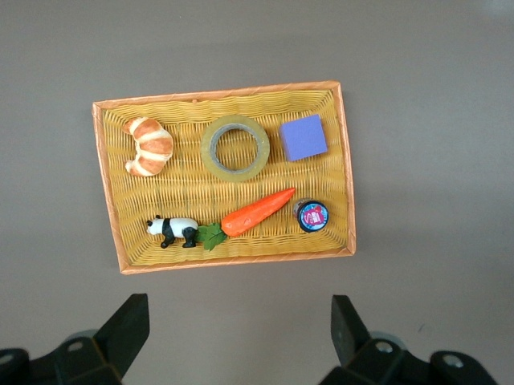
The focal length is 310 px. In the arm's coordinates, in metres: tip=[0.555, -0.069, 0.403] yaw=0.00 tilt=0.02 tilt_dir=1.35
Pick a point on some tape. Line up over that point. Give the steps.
Tape: pixel (233, 122)
Where the gripper would land: (253, 216)
Error right in the picture: about -0.029 m
Error up in the picture: about 0.157 m
Picture right, in the arm's axes = (cos(yaw), sin(yaw)) = (cos(0.00), sin(0.00)) = (1.000, 0.000)
Picture up, in the arm's axes = (-sin(yaw), cos(yaw)) = (0.000, 1.000)
Move = error right * picture right + error up * picture up = -0.029 * (1.000, 0.000) + 0.157 * (0.000, 1.000) = (-0.029, 0.157) m
Target = tip + move = (0.555, -0.069) + (-0.029, 0.157) = (0.526, 0.088) m
Distance to move = sqrt((-0.029)^2 + 0.157^2) = 0.160 m
Lined up already (within 0.02 m)? 0.160 >= 0.02, so no
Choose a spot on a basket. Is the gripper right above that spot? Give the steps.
Basket: pixel (185, 190)
Where the gripper would land: (253, 216)
Error right in the picture: about -0.122 m
Error up in the picture: about 0.046 m
Picture right, in the arm's axes = (cos(yaw), sin(yaw)) = (cos(0.00), sin(0.00)) = (1.000, 0.000)
Picture up, in the arm's axes = (-sin(yaw), cos(yaw)) = (0.000, 1.000)
Move = error right * picture right + error up * picture up = -0.122 * (1.000, 0.000) + 0.046 * (0.000, 1.000) = (-0.122, 0.046) m
Target = tip + move = (0.555, -0.069) + (-0.122, 0.046) = (0.433, -0.023) m
Distance to move = sqrt((-0.122)^2 + 0.046^2) = 0.130 m
Lined up (within 0.02 m)? 0.130 >= 0.02, so no
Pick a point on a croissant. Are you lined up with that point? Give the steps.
Croissant: pixel (154, 140)
Where the gripper would land: (253, 216)
Error right in the picture: about -0.156 m
Error up in the picture: about 0.130 m
Picture right, in the arm's axes = (cos(yaw), sin(yaw)) = (cos(0.00), sin(0.00)) = (1.000, 0.000)
Picture up, in the arm's axes = (-sin(yaw), cos(yaw)) = (0.000, 1.000)
Move = error right * picture right + error up * picture up = -0.156 * (1.000, 0.000) + 0.130 * (0.000, 1.000) = (-0.156, 0.130) m
Target = tip + move = (0.555, -0.069) + (-0.156, 0.130) = (0.399, 0.061) m
Distance to move = sqrt((-0.156)^2 + 0.130^2) = 0.203 m
Lined up (within 0.02 m)? 0.203 >= 0.02, so no
